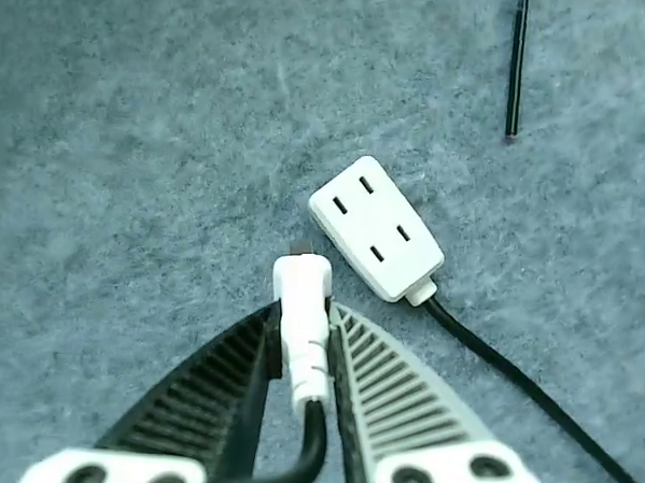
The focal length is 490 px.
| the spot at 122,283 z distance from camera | 0.194 metres |
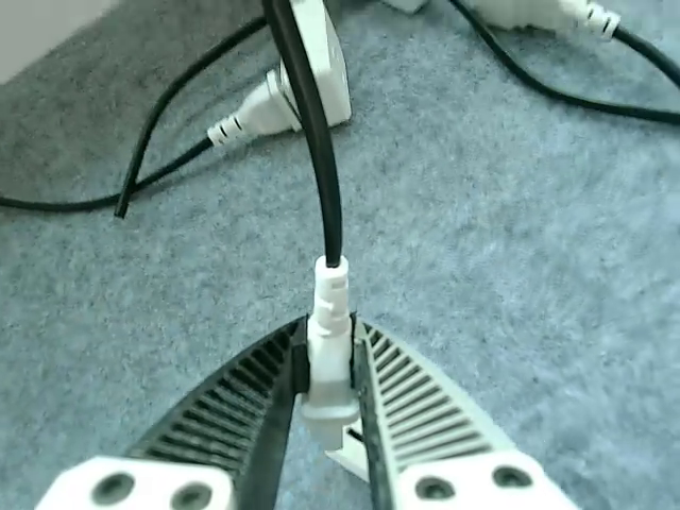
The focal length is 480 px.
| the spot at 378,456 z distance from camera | 0.085 metres |
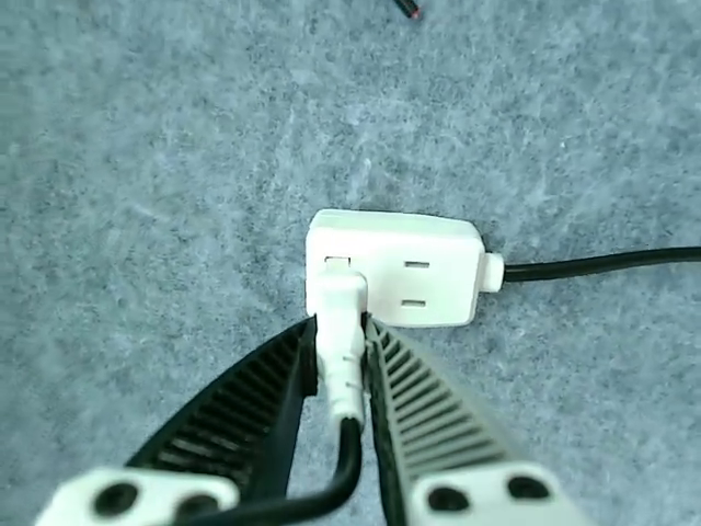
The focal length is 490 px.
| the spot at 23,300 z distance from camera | 0.173 metres |
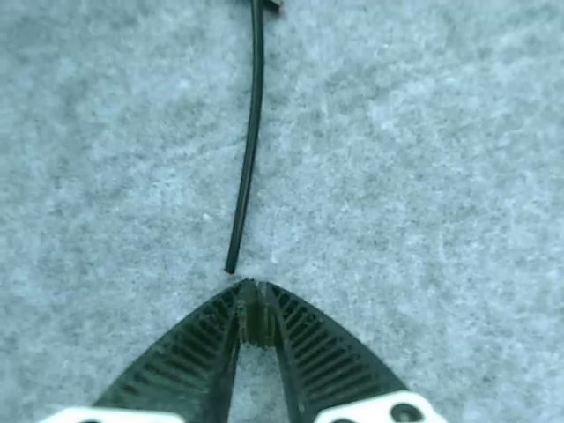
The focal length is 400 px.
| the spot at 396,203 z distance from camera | 0.121 metres |
